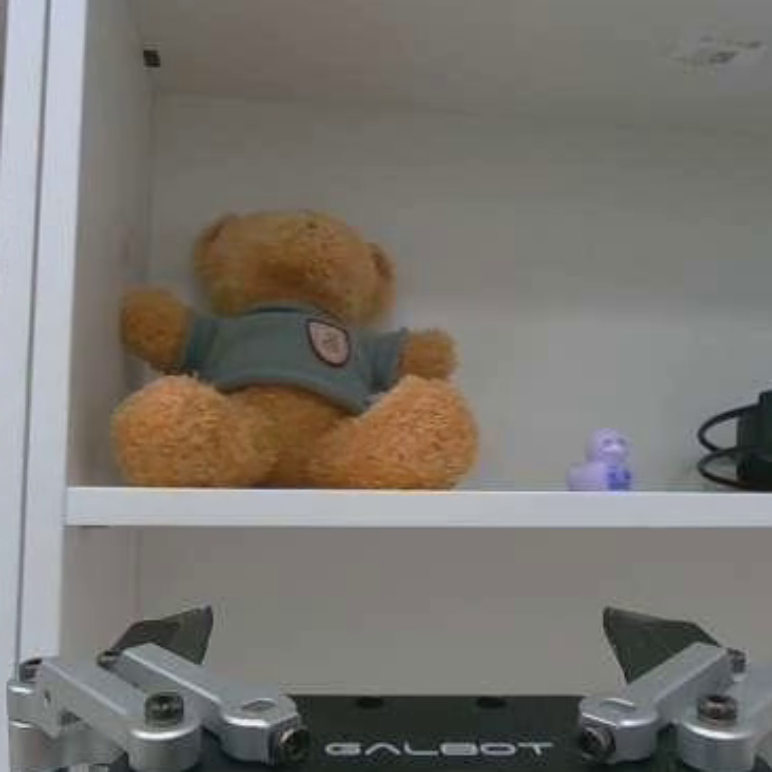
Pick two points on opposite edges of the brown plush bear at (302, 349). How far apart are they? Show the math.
True span ≈ 21.6 cm
Edges: (128, 348), (453, 351)
Span in pixels = √((453 − 128)² + (351 − 348)²) = 325 px
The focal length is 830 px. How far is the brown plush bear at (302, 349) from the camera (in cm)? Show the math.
Distance from the camera = focal length × true span / span in pixels = 830 × 21.6 / 325 = 55.2 cm
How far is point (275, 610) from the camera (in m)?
0.630
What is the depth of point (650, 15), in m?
0.551
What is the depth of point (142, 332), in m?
0.532
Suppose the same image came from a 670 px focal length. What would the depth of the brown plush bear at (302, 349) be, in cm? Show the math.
Distance from the camera = focal length × true span / span in pixels = 670 × 21.6 / 325 = 44.5 cm
